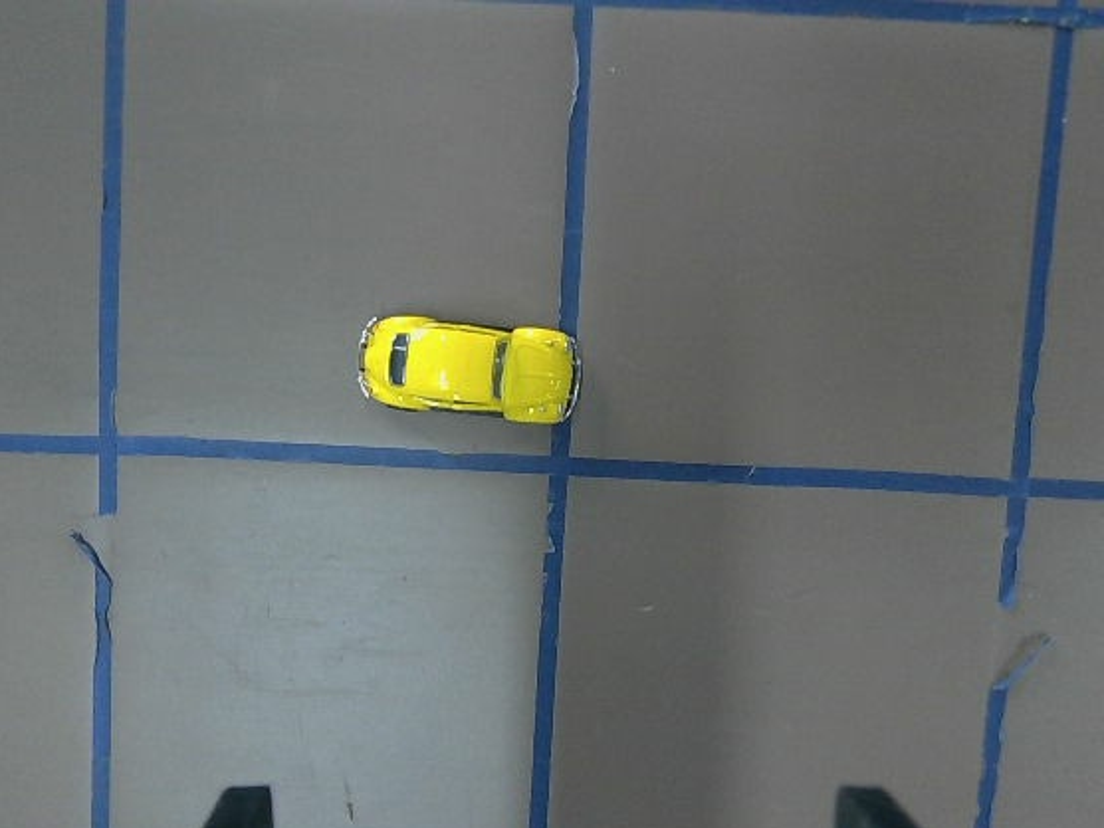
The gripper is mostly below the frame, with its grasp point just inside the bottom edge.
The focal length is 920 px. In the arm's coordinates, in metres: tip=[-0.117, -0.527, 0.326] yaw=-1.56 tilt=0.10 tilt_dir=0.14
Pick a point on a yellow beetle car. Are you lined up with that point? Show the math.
Yellow beetle car: pixel (419, 361)
Going straight down, the gripper lands at: (513, 579)
Offset right in the image ≈ -0.044 m
Offset up in the image ≈ 0.112 m
Image right, in the arm's axes = (cos(yaw), sin(yaw)) = (cos(-1.56), sin(-1.56)) = (0.011, -1.000)
Image up, in the arm's axes = (-sin(yaw), cos(yaw)) = (1.000, 0.011)
Move = offset right · image right + offset up · image up = -0.044 · (0.011, -1.000) + 0.112 · (1.000, 0.011) = (0.112, 0.045) m
Goal = tip + move = (-0.117, -0.527) + (0.112, 0.045) = (-0.005, -0.482) m
Length of the move = √(0.112² + 0.045²) = 0.121 m
Lined up (within 0.02 m)? 0.121 ≥ 0.02, so no
